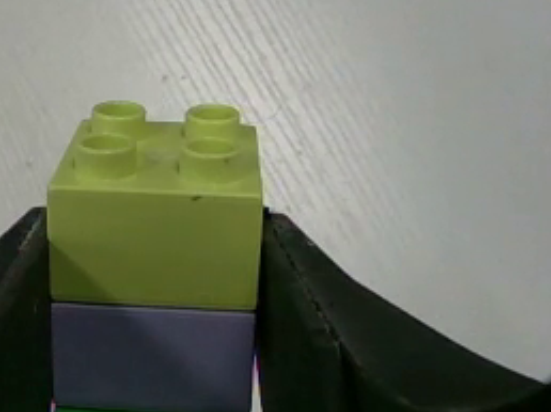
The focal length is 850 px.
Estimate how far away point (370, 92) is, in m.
0.357
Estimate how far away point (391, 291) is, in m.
0.327
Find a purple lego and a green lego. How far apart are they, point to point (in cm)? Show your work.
Purple lego: pixel (122, 357), depth ≈ 12.9 cm
Green lego: pixel (154, 203), depth ≈ 12.2 cm
Difference across the image ≈ 2.5 cm
Depth difference = 12.9 - 12.2 = 0.7 cm
Total distance = sqrt(difference across the image^2 + depth difference^2) = sqrt(2.5^2 + 0.7^2) = 2.6 cm
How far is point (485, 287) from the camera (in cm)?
32.7
